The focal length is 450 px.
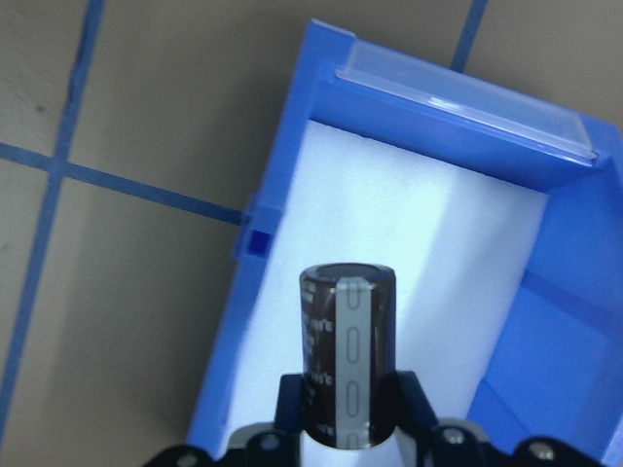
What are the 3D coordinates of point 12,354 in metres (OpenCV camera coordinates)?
(-0.223, 0.091, 0.327)

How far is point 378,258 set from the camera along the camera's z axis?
32.2 cm

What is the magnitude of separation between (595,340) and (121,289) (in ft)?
1.018

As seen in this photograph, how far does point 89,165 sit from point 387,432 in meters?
0.266

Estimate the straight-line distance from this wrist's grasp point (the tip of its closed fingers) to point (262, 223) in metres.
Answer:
0.107

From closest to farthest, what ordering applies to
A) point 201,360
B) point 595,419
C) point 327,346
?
point 327,346
point 595,419
point 201,360

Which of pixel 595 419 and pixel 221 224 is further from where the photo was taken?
pixel 221 224

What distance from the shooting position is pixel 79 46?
29.2 centimetres

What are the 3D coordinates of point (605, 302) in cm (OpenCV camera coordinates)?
(16.6, 4.1, 25.7)

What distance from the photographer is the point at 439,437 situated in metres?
0.111

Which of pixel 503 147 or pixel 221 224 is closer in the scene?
pixel 503 147

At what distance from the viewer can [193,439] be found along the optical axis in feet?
0.855

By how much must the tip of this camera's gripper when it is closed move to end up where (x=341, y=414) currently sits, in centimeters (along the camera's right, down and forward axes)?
(-0.4, -0.5, -2.5)

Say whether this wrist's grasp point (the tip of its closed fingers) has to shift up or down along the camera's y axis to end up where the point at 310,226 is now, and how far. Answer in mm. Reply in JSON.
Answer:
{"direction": "up", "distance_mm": 63}

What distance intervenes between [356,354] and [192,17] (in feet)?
0.844

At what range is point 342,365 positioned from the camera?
13.4 cm

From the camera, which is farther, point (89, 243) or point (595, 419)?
point (89, 243)

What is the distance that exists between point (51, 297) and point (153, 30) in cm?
19.9

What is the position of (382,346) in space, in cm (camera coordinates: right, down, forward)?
(2.0, 3.5, 13.6)

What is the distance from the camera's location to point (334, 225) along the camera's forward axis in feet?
1.040

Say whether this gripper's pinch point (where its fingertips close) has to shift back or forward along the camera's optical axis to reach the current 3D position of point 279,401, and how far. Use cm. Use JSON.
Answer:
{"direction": "back", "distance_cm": 2.5}

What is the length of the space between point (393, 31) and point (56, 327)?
31.8cm

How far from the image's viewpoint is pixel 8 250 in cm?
31.3

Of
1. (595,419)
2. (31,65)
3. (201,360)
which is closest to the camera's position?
(595,419)

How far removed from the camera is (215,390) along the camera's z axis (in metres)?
0.253

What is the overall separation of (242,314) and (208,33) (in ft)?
0.613

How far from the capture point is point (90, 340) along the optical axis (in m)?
0.330
